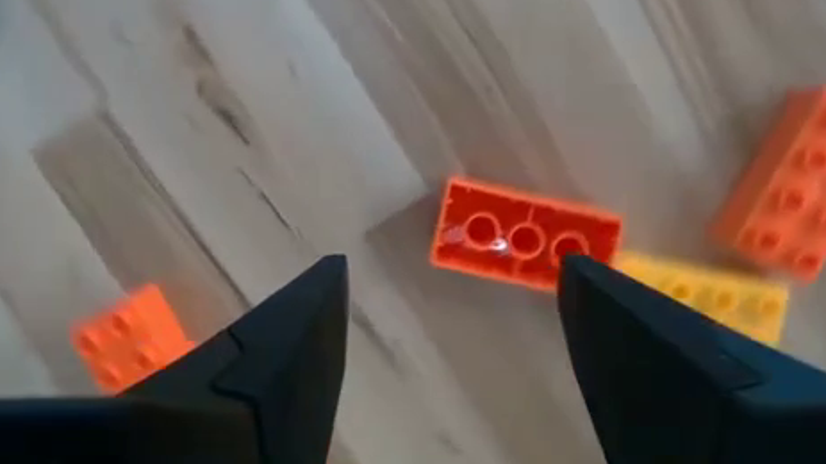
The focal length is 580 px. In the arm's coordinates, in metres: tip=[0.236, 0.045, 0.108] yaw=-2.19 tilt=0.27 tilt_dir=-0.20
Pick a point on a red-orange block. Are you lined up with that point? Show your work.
Red-orange block: at (525, 234)
Spot straight below the gripper: (465, 198)
Gap right in the image ≈ 0.021 m
Gap up in the image ≈ -0.013 m
Image right, in the arm's axes = (cos(yaw), sin(yaw)) = (cos(-2.19), sin(-2.19)) = (-0.580, -0.814)
Image up, in the arm's axes = (-sin(yaw), cos(yaw)) = (0.814, -0.580)
Move = gap right × image right + gap up × image up = 0.021 × (-0.580, -0.814) + (-0.013) × (0.814, -0.580) = (-0.023, -0.010) m
Target = tip + move = (0.236, 0.045) + (-0.023, -0.010) = (0.213, 0.035) m
Length of the move = √((-0.023)² + (-0.010)²) = 0.025 m
Lined up (within 0.02 m)? 0.025 ≥ 0.02, so no
